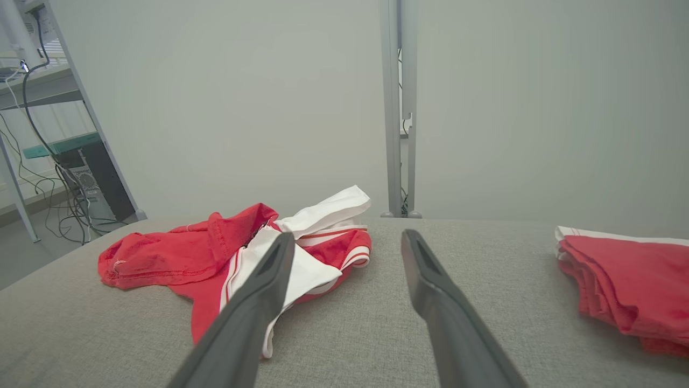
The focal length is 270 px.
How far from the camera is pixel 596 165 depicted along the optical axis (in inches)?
22.18

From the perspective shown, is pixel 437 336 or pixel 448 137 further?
pixel 448 137

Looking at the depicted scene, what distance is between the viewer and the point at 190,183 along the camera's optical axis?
0.850m

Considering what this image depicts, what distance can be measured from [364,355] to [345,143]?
1.867ft

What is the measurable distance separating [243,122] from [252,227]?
48.8cm

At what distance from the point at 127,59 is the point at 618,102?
3.818 feet

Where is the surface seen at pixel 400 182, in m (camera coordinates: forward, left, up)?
(0.713, -0.153, 0.092)

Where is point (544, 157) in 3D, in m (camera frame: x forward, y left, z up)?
(0.589, -0.458, 0.135)

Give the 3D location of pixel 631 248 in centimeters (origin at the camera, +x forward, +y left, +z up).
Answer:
(24.0, -27.6, -3.1)

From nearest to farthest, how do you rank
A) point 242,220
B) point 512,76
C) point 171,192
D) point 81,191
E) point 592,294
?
point 592,294, point 242,220, point 512,76, point 171,192, point 81,191

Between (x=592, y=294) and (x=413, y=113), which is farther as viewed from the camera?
(x=413, y=113)

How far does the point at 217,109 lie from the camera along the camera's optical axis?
0.722 metres

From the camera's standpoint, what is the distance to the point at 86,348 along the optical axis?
26.5cm

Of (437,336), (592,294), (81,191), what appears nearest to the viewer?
(437,336)

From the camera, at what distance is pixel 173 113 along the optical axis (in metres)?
0.741

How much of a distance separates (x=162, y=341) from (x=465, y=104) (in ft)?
2.235

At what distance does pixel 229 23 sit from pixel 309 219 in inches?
23.58

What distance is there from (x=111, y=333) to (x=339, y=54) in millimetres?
652

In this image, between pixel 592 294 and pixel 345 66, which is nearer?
pixel 592 294

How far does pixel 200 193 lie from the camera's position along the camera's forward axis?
0.863 meters

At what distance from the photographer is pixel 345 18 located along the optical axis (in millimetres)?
577

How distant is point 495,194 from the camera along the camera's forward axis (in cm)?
65.6

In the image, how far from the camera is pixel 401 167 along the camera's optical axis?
69.9 cm
